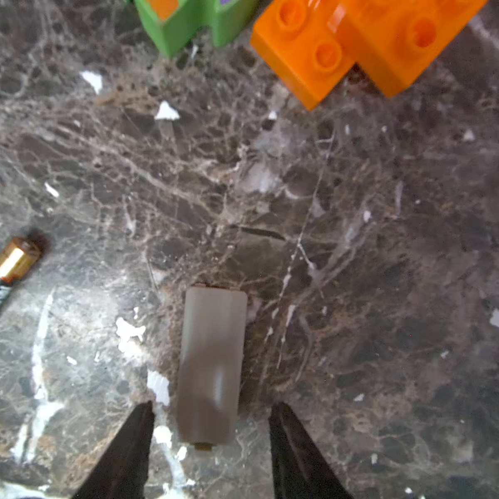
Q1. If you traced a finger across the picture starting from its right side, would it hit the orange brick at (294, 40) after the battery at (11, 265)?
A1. No

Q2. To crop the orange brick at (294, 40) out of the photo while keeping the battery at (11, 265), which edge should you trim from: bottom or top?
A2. Top

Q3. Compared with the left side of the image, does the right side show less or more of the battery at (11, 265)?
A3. Less

